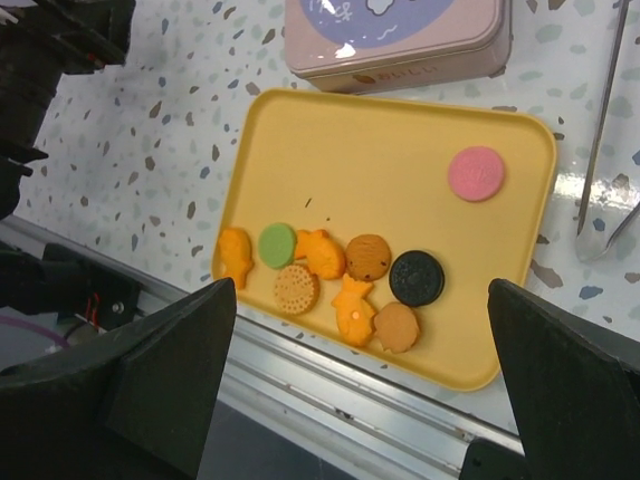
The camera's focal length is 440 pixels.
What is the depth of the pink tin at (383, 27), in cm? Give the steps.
Physical size: about 18.5 cm
Endpoints: (286, 27), (509, 27)
Apparent size = 509 - 286 = 223 px
Depth = focal length * physical size / apparent size = 440 * 18.5 / 223 = 36.5 cm
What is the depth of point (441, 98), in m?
0.38
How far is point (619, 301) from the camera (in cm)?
30.7
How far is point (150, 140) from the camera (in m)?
0.54
